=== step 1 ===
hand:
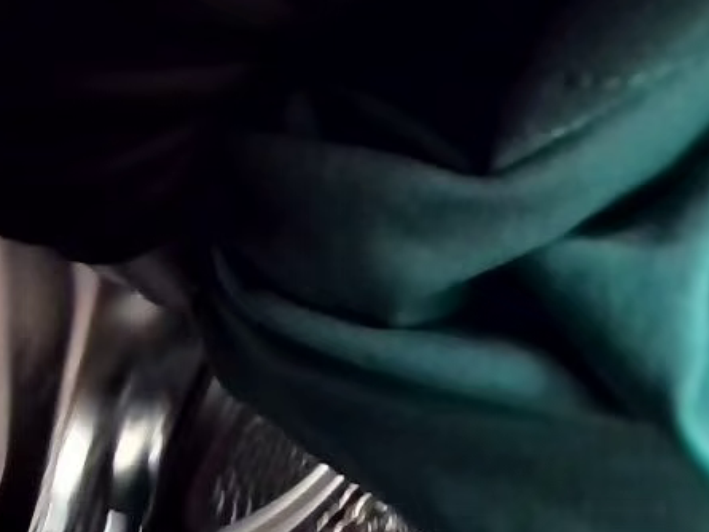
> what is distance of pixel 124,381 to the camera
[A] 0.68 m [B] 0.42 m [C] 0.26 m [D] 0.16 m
[D] 0.16 m
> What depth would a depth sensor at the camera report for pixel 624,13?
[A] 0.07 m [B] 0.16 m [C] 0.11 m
[A] 0.07 m
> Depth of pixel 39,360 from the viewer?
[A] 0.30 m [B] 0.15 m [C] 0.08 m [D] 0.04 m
[B] 0.15 m
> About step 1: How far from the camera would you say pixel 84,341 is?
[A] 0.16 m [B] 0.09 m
[A] 0.16 m
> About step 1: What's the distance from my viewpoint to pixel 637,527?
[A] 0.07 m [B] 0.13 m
[A] 0.07 m
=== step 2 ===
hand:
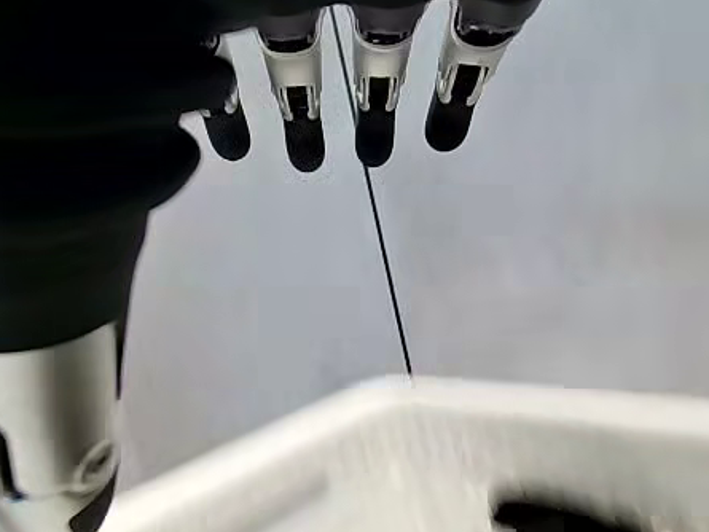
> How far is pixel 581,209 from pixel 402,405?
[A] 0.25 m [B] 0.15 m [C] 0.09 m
[A] 0.25 m
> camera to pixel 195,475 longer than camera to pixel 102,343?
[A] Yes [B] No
[A] Yes
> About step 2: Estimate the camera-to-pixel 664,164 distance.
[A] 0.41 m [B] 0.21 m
[A] 0.41 m
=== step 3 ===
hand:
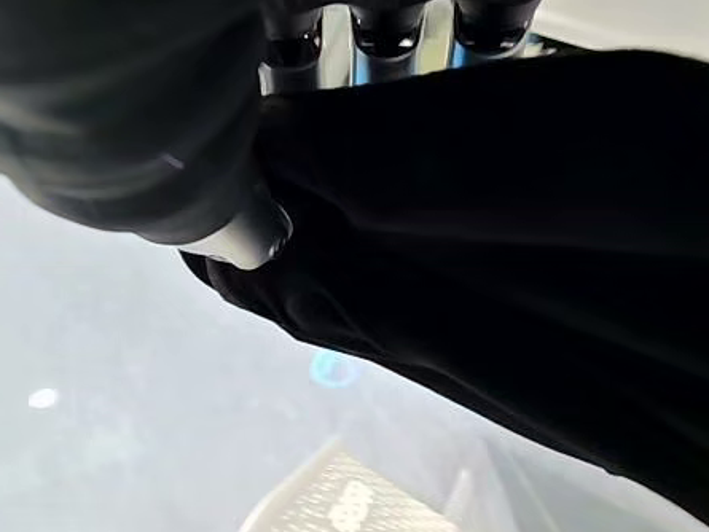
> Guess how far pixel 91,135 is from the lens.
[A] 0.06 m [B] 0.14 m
[A] 0.06 m
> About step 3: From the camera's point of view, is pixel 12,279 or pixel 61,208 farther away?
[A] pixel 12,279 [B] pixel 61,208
[A] pixel 12,279
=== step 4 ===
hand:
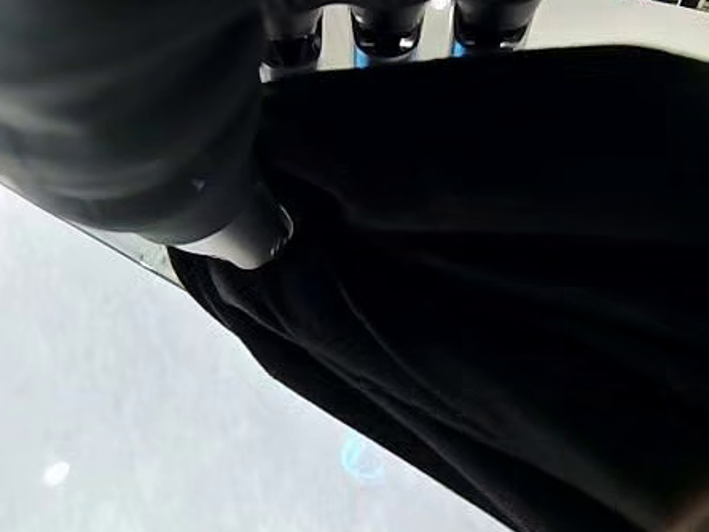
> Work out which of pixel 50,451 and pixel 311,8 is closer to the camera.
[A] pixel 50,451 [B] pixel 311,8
[B] pixel 311,8
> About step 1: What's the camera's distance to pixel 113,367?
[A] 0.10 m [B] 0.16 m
[B] 0.16 m
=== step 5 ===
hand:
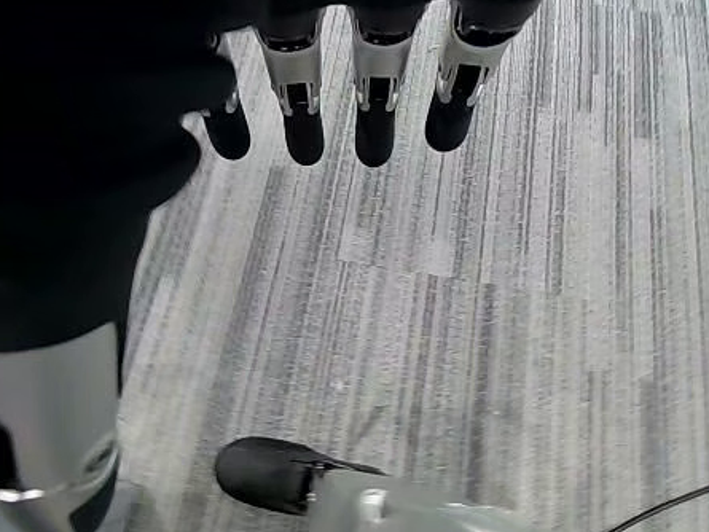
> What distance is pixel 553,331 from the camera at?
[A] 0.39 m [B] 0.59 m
[B] 0.59 m
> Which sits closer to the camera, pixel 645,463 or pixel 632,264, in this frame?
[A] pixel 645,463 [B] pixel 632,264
[A] pixel 645,463
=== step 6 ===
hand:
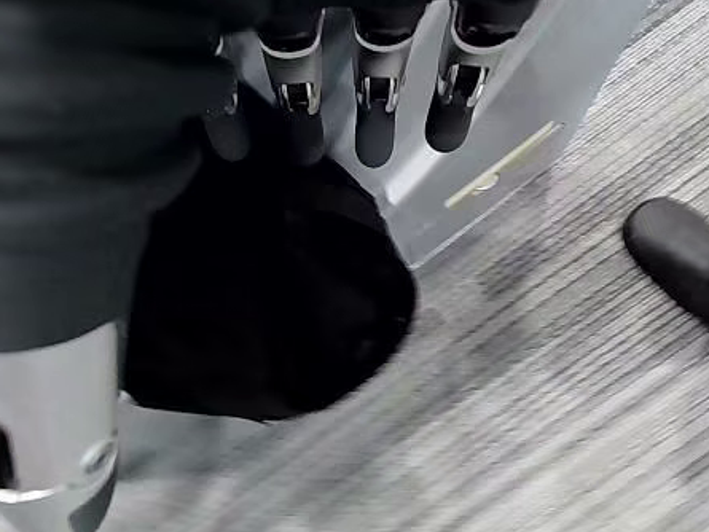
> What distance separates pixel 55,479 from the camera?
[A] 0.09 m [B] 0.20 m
[A] 0.09 m
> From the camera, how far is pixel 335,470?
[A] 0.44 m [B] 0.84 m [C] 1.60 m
[A] 0.44 m
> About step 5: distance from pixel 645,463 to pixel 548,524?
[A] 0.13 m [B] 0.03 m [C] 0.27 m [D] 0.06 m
[A] 0.13 m
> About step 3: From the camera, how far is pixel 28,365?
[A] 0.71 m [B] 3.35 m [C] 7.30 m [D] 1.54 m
[A] 0.71 m
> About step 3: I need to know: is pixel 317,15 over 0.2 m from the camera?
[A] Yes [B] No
[B] No
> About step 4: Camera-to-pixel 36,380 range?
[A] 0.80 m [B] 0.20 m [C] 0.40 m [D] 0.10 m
[A] 0.80 m
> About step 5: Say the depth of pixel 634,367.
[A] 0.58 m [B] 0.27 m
[A] 0.58 m
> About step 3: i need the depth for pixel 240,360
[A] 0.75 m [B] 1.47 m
[A] 0.75 m
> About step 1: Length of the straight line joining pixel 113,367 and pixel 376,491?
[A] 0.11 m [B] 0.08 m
[A] 0.11 m
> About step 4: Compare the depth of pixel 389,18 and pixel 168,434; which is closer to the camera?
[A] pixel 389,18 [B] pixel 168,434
[A] pixel 389,18
